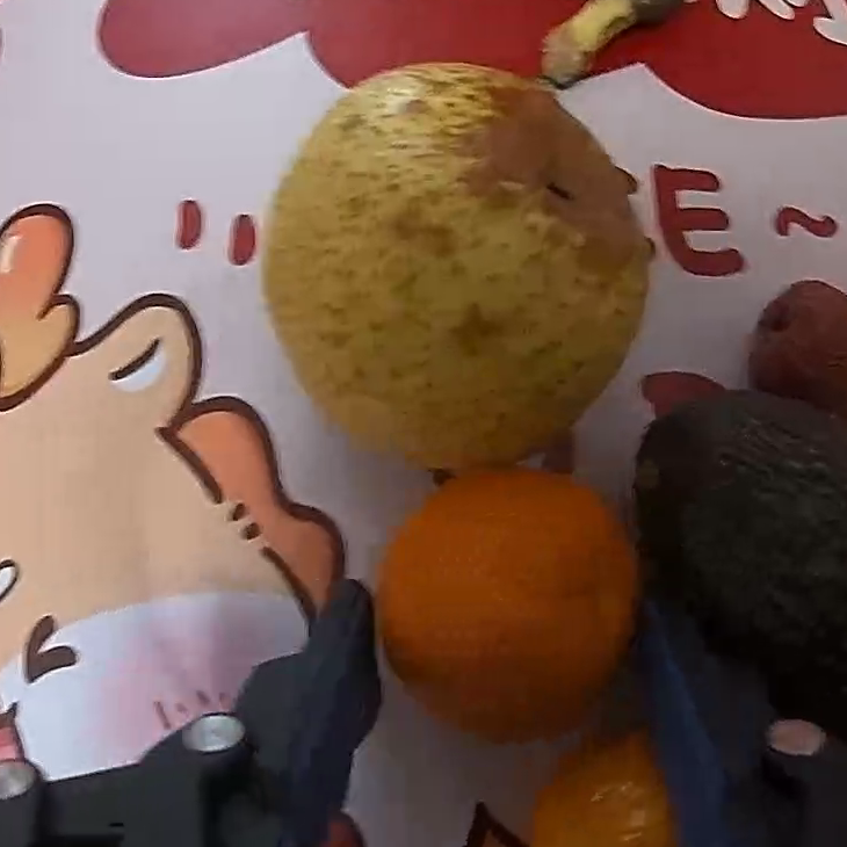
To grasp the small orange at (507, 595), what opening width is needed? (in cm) 3.9cm
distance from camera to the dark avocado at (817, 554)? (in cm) 9.7cm
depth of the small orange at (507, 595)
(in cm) 9.9cm
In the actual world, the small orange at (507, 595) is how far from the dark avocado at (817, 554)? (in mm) 46mm
